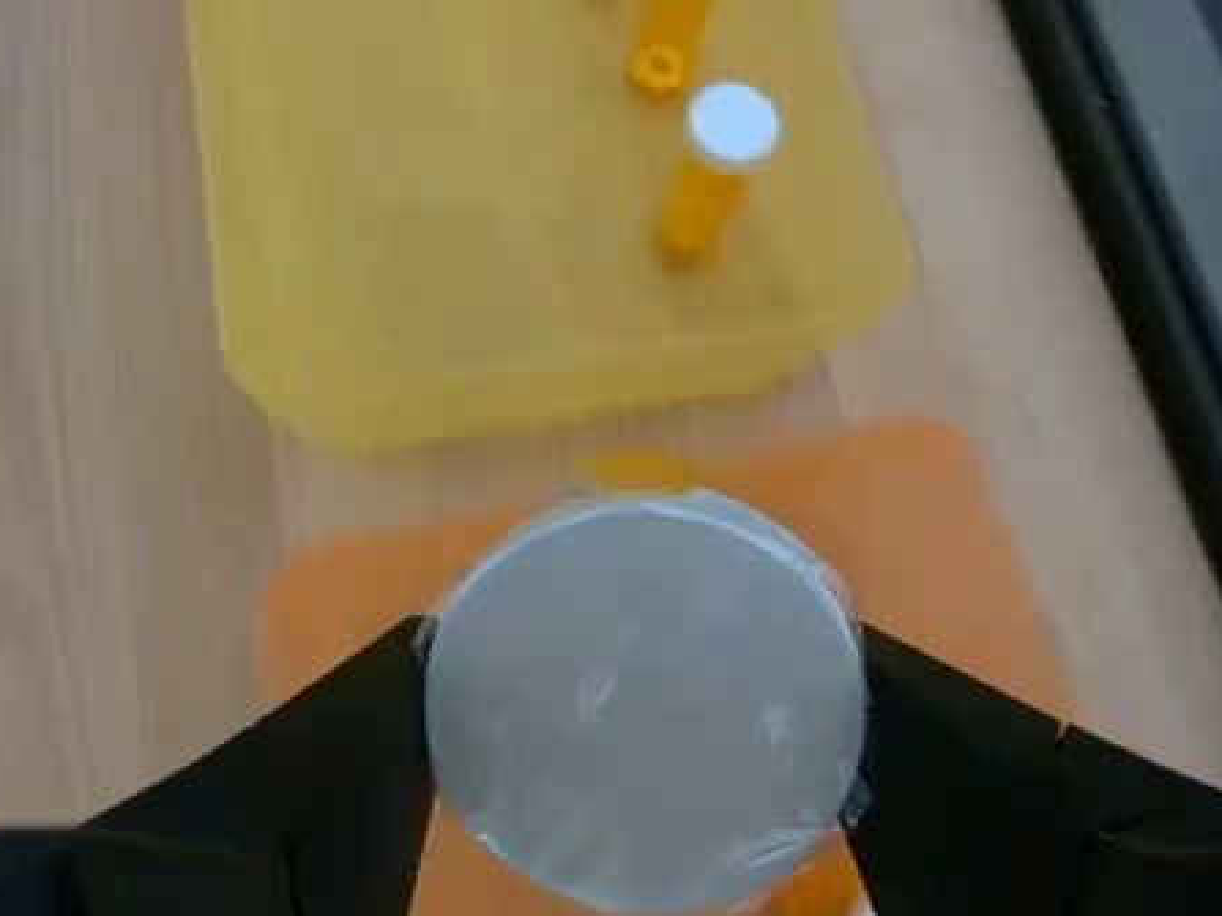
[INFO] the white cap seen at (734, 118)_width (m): 0.027
